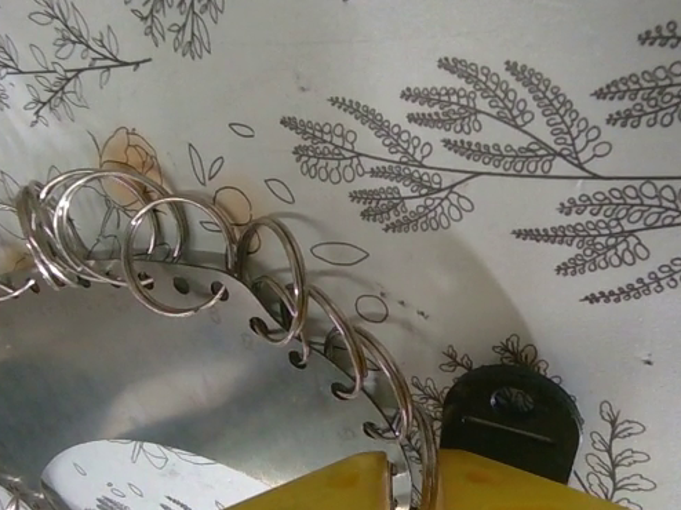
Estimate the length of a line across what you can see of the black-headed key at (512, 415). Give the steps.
Real size ≈ 2.3 cm
Edges: (445, 396), (579, 435)
Size in pixels = √((579 - 445)² + (435 - 396)²) = 140 px
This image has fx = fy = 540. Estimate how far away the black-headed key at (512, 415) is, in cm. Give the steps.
Depth = focal length × real size / size in pixels = 540 × 2.3 / 140 = 8.9 cm
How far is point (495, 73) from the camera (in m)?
0.072
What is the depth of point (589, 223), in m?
0.074
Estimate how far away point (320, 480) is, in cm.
7.9
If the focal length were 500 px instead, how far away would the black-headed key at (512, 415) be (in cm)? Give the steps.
Depth = focal length × real size / size in pixels = 500 × 2.3 / 140 = 8.2 cm
